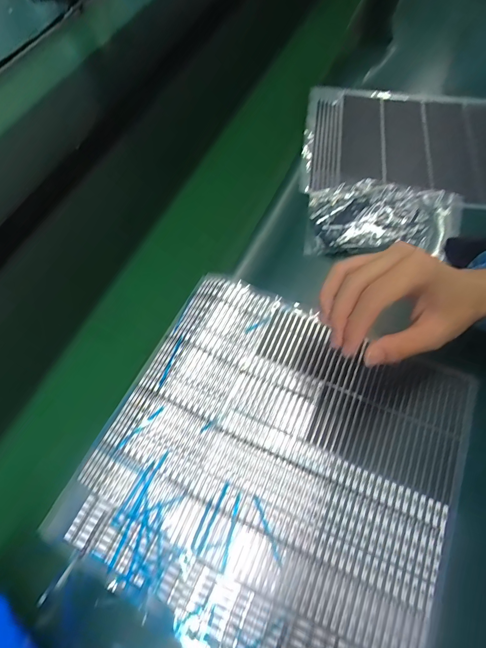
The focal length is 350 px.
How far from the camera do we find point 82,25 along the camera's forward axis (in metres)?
0.861

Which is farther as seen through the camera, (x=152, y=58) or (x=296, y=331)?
(x=152, y=58)

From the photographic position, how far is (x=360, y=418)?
347 mm

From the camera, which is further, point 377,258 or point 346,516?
point 346,516

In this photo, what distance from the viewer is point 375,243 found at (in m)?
0.421

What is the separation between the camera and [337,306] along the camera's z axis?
27.8 cm

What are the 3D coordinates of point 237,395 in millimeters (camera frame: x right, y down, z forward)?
(-5, 72, 359)

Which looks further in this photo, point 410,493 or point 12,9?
point 12,9

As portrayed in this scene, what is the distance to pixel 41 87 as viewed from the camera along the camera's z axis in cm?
95.2

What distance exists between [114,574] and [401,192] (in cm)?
51.6

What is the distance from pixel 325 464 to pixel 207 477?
11.1 centimetres

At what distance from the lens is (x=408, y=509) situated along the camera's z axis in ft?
1.021

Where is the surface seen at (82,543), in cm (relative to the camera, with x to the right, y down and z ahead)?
(-13.9, 19.0, 30.5)

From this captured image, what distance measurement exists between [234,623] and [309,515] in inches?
3.92

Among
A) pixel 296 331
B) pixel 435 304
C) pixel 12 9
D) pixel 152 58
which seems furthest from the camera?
pixel 12 9

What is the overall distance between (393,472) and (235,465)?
0.147 meters

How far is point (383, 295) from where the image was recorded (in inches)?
10.34

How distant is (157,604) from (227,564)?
0.063 metres

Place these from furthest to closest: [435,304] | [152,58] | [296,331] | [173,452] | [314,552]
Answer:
[152,58], [296,331], [173,452], [314,552], [435,304]

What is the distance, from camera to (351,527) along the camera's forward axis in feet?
1.007

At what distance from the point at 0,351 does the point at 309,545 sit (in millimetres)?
463

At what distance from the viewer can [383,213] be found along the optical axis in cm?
43.8

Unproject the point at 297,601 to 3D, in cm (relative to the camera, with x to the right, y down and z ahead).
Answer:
(4.4, 22.4, 28.4)
